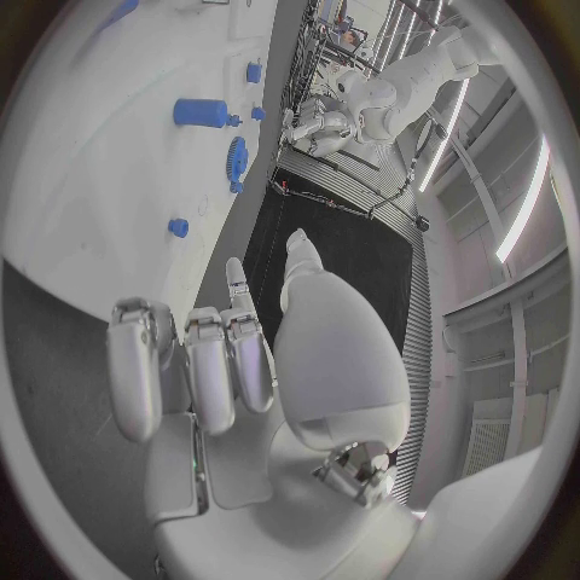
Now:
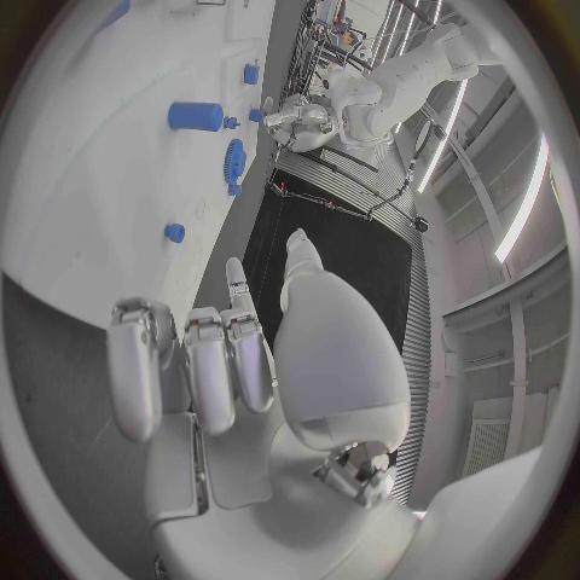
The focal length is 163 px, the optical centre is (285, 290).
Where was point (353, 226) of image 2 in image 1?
[354, 225]
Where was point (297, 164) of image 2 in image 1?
[299, 163]
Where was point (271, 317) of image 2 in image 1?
[272, 315]
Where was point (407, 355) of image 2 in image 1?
[408, 355]
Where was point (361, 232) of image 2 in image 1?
[362, 231]
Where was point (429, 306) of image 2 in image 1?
[430, 305]
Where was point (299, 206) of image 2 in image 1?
[300, 204]
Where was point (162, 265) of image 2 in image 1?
[165, 260]
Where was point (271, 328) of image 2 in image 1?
[272, 327]
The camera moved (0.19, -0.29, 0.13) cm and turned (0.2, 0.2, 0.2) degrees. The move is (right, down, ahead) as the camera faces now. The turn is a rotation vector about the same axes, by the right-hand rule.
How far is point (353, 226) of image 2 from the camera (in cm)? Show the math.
Match in image 1: (354, 225)
Lens distortion: too large to triangulate
Estimated depth ≈ 111.3 cm
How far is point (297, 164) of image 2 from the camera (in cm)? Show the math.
Match in image 1: (299, 163)
Lens distortion: too large to triangulate
Estimated depth ≈ 106.5 cm
